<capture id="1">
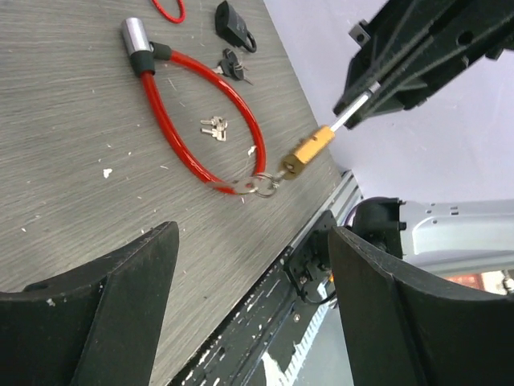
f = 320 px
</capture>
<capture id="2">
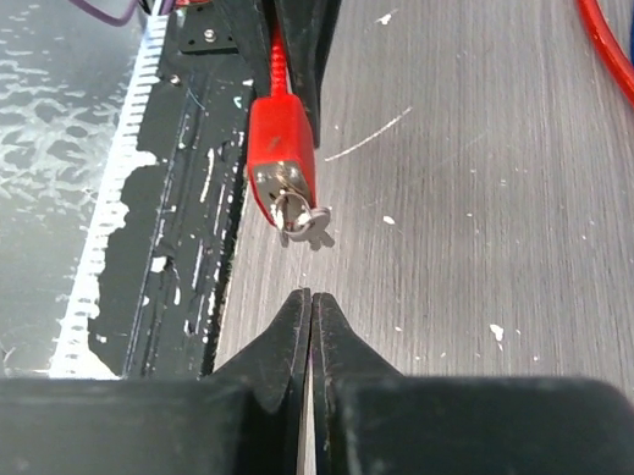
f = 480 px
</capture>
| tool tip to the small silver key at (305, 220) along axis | 2 cm |
